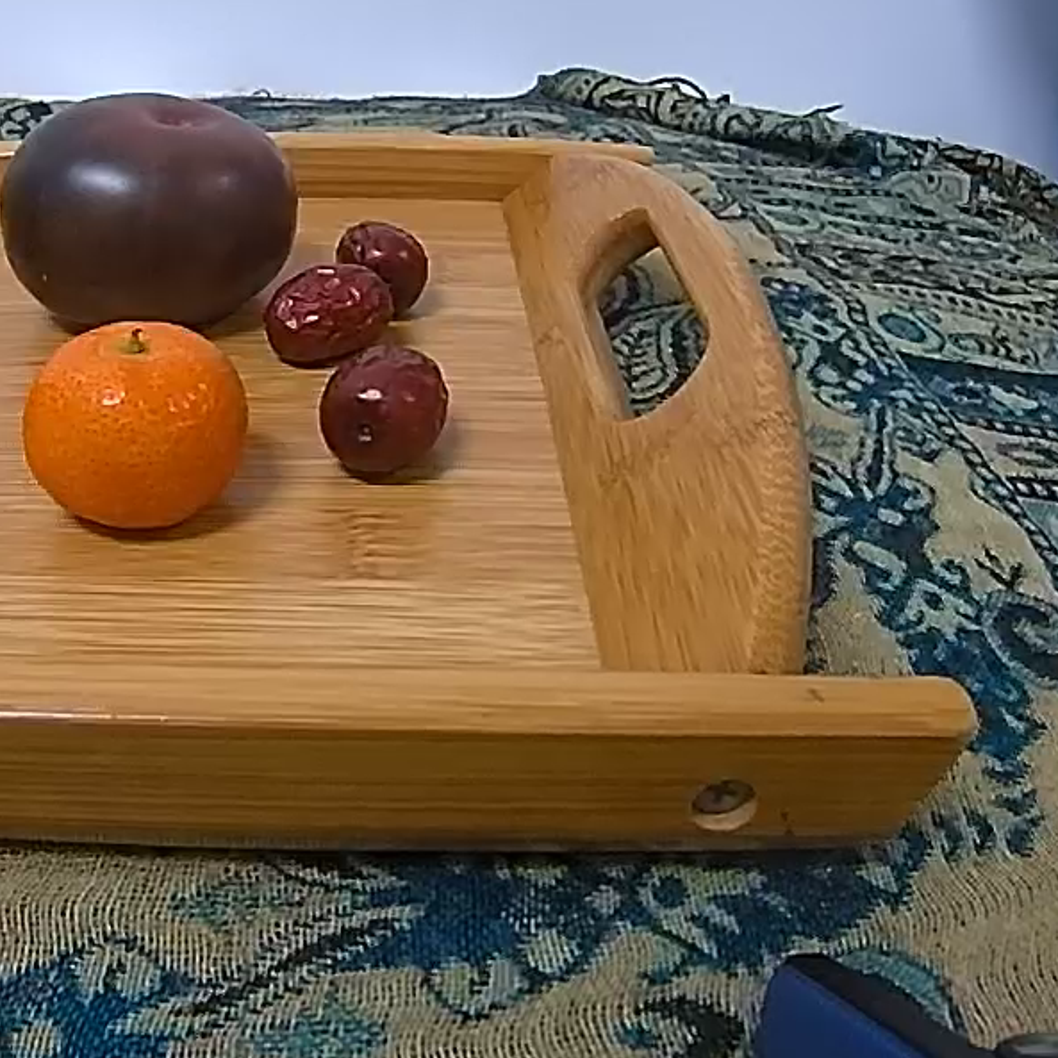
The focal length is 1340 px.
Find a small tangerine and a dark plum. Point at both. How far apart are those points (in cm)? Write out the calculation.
Small tangerine: at (132, 427), depth: about 20.7 cm
Dark plum: at (147, 207), depth: about 26.2 cm
Gap across the image: about 5.6 cm
Depth gap = 26.2 - 20.7 = 5.5 cm
Total distance = sqrt(gap across the image^2 + depth gap^2) = sqrt(5.6^2 + 5.5^2) = 7.8 cm
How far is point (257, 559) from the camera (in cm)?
21.5
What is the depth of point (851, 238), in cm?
40.1
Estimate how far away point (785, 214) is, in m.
0.414
